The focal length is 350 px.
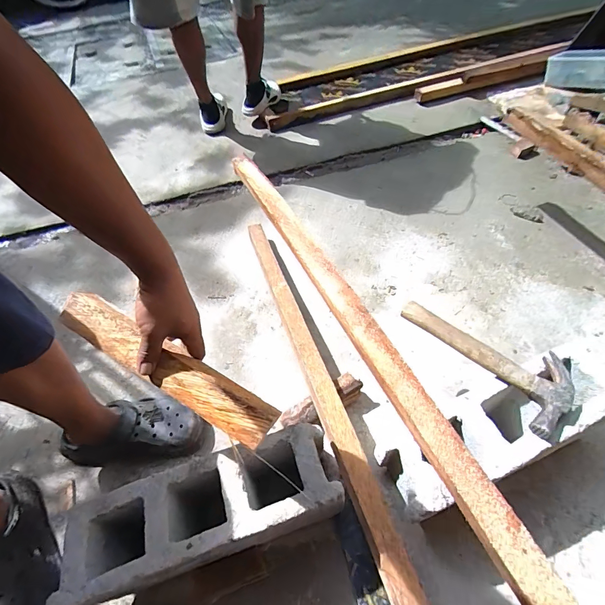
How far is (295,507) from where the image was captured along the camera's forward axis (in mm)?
476

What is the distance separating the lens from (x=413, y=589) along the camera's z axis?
462mm

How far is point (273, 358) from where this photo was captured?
0.828 meters

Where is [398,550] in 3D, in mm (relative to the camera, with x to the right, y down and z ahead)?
(135, 349, 492)

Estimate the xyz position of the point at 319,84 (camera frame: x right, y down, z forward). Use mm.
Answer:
(88, -1098, 1753)

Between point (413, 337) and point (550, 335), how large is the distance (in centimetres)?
30.8

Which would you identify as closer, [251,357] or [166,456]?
[166,456]

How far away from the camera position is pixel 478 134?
1.395 metres

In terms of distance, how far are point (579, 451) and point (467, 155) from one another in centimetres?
101.8

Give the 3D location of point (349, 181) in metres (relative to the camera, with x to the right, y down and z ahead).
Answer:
(0.168, -0.431, 1.241)

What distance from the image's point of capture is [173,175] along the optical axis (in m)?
1.384

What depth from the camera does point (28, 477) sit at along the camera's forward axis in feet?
2.287

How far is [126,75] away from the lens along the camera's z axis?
2250 millimetres

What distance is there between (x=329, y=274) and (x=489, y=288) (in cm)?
49.6

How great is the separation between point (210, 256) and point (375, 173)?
2.193ft

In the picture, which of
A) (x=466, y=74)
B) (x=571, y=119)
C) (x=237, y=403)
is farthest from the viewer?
(x=466, y=74)

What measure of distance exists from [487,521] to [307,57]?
2391 millimetres

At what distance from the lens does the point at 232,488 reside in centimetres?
49.4

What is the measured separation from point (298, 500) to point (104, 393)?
562mm

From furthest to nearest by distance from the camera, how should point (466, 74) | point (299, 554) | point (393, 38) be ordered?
1. point (393, 38)
2. point (466, 74)
3. point (299, 554)

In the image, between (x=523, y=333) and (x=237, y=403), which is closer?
(x=237, y=403)

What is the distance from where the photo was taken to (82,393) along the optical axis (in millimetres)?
584

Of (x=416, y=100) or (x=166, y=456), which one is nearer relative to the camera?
(x=166, y=456)
